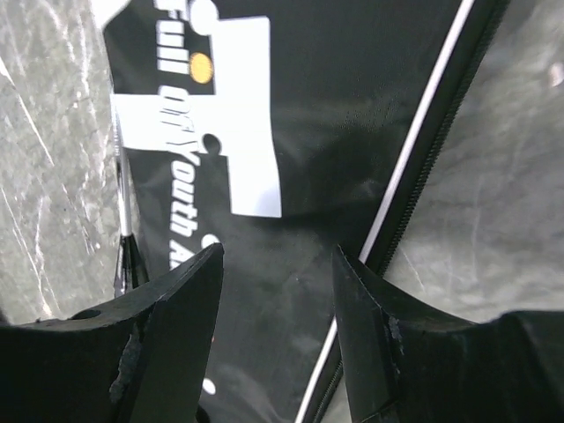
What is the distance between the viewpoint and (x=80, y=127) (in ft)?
0.837

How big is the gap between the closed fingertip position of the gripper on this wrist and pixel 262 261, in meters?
0.021

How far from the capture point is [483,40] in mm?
103

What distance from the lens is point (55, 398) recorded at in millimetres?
49

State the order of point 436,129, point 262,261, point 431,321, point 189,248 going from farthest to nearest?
point 189,248 > point 262,261 > point 436,129 > point 431,321

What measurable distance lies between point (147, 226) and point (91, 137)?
0.099 m

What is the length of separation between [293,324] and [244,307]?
2.9cm

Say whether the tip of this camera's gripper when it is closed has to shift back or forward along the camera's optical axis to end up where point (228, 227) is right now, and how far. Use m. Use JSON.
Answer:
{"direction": "forward", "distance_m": 0.021}

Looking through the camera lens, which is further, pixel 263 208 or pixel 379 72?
pixel 263 208

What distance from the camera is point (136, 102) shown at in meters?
0.174

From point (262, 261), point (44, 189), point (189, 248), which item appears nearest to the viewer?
point (262, 261)

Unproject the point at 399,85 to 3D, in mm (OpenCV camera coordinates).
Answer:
(37, -41, 114)

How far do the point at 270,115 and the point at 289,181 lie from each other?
28 mm

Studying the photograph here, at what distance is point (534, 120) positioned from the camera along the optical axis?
0.123 m

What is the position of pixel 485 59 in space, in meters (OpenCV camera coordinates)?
(0.071, -0.054, 0.123)

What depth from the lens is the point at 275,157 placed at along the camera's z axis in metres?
0.145

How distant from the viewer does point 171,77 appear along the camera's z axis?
0.155 m

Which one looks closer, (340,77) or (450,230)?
(340,77)

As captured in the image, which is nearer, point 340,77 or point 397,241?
point 340,77

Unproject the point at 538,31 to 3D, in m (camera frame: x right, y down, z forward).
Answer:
(0.083, -0.059, 0.114)

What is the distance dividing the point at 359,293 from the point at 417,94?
0.067 metres

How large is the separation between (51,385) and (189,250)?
14.1cm

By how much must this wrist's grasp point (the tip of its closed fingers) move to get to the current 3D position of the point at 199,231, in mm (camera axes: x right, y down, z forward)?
(-41, -7, 32)

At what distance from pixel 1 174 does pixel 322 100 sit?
377 millimetres

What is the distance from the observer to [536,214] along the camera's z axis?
0.435 feet

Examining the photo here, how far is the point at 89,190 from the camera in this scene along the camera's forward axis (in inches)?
10.98

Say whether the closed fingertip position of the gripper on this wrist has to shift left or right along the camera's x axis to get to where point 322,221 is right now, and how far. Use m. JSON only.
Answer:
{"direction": "right", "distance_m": 0.019}
